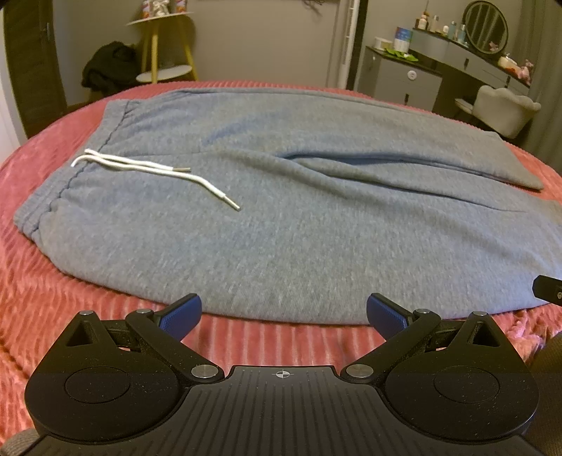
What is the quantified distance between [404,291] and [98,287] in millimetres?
269

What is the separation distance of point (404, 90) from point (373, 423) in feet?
5.53

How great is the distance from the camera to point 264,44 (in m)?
1.48

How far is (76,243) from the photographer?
0.20 m

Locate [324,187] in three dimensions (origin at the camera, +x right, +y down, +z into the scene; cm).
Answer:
(4.2, -5.3, 27.8)

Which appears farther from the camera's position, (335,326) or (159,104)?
(159,104)

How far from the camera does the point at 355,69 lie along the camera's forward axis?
4.549 feet

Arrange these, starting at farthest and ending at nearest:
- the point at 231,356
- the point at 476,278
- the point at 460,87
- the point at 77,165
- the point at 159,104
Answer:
the point at 460,87, the point at 159,104, the point at 77,165, the point at 476,278, the point at 231,356

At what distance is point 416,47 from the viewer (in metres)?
1.22

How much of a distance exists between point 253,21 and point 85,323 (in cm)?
199.1

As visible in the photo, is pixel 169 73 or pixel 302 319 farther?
pixel 169 73

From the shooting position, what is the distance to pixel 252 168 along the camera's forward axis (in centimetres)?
28.9

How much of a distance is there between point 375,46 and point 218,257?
5.969 feet

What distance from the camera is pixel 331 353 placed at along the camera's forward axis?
177 mm

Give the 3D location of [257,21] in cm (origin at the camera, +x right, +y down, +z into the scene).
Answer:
(-19.4, -148.8, 135.2)

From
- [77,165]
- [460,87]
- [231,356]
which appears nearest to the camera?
[231,356]

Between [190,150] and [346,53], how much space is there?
1544 mm

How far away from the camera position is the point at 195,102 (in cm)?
39.5

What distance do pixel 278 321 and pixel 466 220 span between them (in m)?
0.25

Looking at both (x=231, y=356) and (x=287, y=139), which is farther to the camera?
(x=287, y=139)

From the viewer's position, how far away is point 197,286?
19.5 cm

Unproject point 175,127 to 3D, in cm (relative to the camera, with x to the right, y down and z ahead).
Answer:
(-16.2, -16.0, 33.8)

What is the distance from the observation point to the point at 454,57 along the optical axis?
1.05 metres
